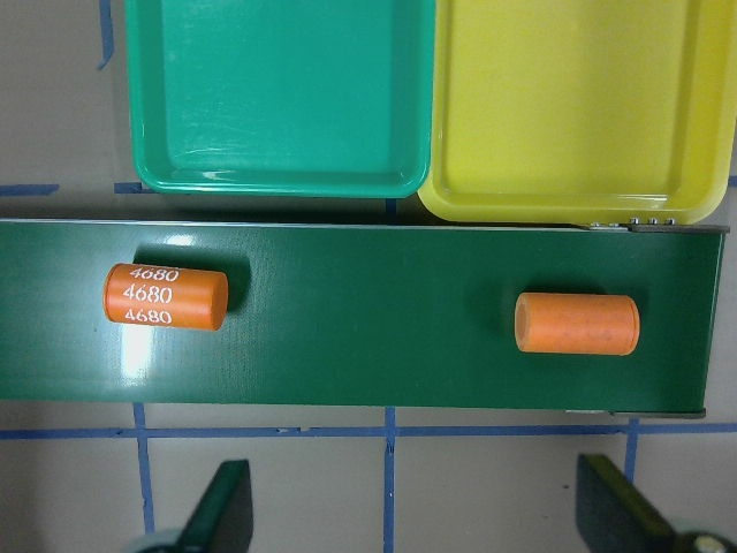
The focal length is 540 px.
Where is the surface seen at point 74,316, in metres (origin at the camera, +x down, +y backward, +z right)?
(0.032, -0.436, -0.242)

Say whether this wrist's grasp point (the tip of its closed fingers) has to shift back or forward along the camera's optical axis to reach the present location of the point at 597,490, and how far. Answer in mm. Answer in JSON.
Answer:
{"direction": "back", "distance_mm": 28}

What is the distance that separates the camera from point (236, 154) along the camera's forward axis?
47.2 cm

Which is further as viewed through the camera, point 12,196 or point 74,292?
point 12,196

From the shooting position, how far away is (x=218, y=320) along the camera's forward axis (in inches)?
16.34

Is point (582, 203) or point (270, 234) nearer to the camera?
point (270, 234)

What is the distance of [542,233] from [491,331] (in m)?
0.09

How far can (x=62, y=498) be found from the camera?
1.774 feet

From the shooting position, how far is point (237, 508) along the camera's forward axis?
13.1 cm

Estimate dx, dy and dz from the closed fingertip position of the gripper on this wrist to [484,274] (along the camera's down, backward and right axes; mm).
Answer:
(-59, -265, 78)

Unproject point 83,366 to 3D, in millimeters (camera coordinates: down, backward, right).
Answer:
(75, -442, -238)

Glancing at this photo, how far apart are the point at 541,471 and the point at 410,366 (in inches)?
8.02

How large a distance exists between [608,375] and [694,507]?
0.739 ft

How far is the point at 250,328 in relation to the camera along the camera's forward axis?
1.430ft

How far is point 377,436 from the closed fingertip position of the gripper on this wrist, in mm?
376

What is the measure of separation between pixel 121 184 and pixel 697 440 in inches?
23.54

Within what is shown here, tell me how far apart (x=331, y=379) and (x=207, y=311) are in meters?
0.11

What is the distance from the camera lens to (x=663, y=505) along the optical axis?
53.8 cm

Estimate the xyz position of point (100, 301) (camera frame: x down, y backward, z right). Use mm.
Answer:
(20, -434, -219)

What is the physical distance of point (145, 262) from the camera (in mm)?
429

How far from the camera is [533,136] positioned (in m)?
0.47

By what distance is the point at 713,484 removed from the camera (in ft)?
1.75

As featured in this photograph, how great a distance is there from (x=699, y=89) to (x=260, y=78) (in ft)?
1.23

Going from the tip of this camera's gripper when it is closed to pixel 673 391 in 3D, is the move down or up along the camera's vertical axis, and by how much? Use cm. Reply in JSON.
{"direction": "down", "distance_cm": 3.7}
